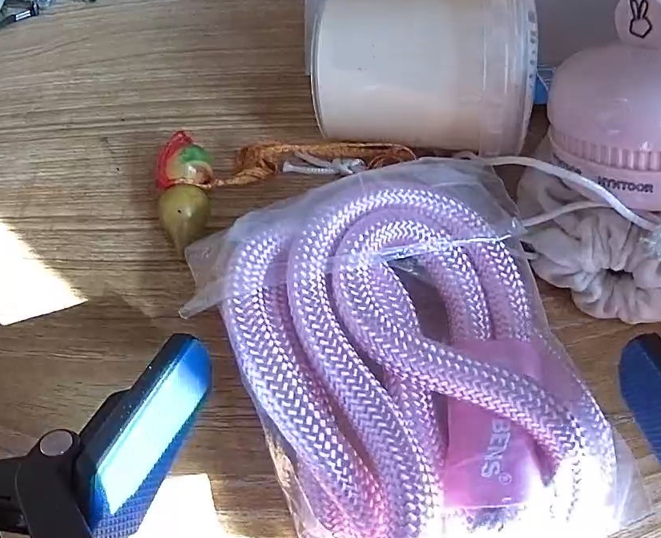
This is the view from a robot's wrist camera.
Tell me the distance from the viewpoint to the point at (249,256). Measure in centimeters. 12.3 centimeters
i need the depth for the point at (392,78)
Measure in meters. 0.138 meters
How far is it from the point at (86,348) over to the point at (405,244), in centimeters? 10.2 centimeters
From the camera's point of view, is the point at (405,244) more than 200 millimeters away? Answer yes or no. no
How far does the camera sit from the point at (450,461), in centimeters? 10.1 centimeters
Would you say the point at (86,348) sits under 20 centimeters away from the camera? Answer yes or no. yes
